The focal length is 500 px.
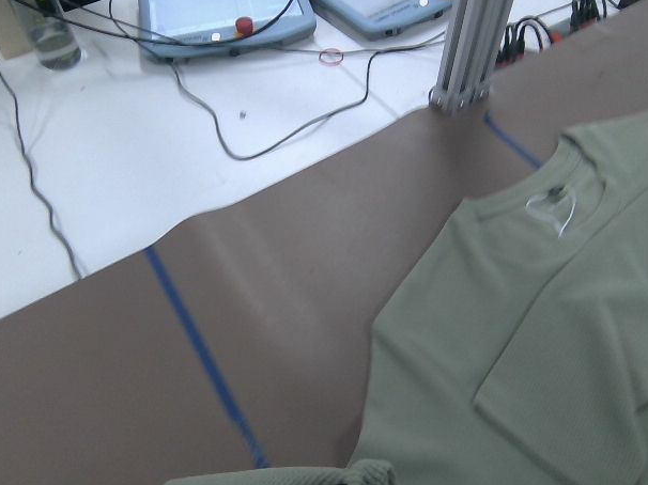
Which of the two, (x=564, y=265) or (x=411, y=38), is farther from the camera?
(x=411, y=38)

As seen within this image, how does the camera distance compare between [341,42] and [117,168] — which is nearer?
[117,168]

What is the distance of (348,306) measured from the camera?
44.8cm

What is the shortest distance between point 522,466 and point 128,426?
30.0 cm

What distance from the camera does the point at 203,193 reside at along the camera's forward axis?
66.8 centimetres

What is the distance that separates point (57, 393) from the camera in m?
0.403

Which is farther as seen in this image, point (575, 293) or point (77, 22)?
point (77, 22)

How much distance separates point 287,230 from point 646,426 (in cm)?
34.4

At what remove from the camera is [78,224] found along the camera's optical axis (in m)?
0.638

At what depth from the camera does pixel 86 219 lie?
2.108 ft

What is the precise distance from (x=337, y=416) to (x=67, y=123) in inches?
24.80

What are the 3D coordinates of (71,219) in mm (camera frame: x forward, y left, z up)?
(643, 328, 30)

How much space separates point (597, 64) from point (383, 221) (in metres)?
0.391

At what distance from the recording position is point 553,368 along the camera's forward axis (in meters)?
0.407

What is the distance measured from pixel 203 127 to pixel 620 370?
0.610 metres

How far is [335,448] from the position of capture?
0.377 m

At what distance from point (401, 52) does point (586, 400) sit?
0.641m

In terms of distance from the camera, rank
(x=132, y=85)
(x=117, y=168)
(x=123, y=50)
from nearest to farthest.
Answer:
(x=117, y=168)
(x=132, y=85)
(x=123, y=50)

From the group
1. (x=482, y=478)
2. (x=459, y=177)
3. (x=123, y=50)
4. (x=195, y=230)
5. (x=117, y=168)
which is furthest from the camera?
(x=123, y=50)

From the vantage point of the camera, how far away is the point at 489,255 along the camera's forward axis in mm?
475

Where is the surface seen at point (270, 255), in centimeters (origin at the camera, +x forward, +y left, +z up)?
(48.0, 5.2, -1.3)

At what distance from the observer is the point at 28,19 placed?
768 millimetres

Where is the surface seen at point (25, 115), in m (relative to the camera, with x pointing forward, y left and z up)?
(0.768, 0.463, 0.197)
